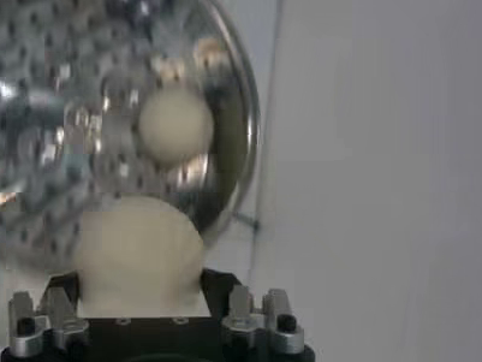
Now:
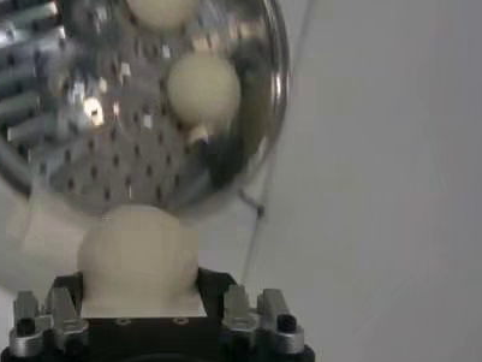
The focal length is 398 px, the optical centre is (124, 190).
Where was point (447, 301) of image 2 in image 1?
[451, 310]
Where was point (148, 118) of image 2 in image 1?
[124, 167]
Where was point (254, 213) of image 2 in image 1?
[250, 229]
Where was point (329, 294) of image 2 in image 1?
[334, 309]
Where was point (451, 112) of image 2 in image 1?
[429, 112]
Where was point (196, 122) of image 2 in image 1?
[173, 159]
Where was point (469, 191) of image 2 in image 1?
[457, 194]
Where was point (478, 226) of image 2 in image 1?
[472, 230]
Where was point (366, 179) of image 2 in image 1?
[355, 187]
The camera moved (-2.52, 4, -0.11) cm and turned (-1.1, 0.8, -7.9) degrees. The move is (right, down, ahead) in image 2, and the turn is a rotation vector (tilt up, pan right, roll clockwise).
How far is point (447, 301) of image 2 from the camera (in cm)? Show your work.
Same point in image 1: (451, 310)
Lens distortion: too large to triangulate
Depth ≈ 37.5 cm
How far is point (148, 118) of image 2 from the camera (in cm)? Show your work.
Same point in image 1: (124, 167)
Lens distortion: small
Corrected for the turn = (124, 167) rotated by (1.1, -0.8, 7.9) degrees = (122, 159)
Parallax in y = 159 - 118 = 41 px
Pixels from centre = 159 - 190 = -31 px
Depth = (focal length × move down - pixels from centre × move ahead) / parallax = (398 × 4 - (-31) × (-0.11)) / 41 = (1592 - 3.41) / 41 = 1588.59 / 41 = 38.7 cm
